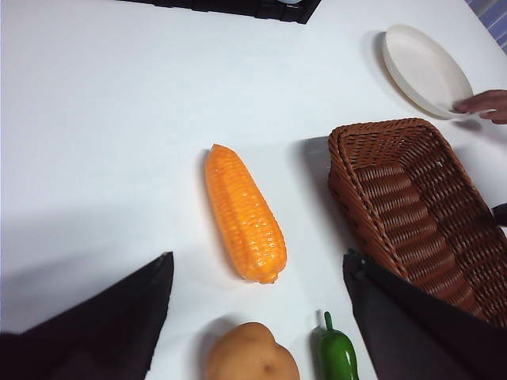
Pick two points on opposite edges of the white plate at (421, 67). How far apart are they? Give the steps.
Physical size ≈ 17.8 cm
Edges: (385, 32), (455, 102)
Size in the image = √((455 − 385)² + (102 − 32)²) = 99 px
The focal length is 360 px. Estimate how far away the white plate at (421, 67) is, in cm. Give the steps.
Distance from the camera = focal length × physical size / size in the image = 360 × 17.8 / 99 = 64.7 cm
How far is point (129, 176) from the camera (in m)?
0.328
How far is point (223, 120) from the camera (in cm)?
40.5
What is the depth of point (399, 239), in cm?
40.6
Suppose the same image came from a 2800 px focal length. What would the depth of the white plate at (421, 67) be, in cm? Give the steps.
Distance from the camera = focal length × physical size / size in the image = 2800 × 17.8 / 99 = 503.4 cm
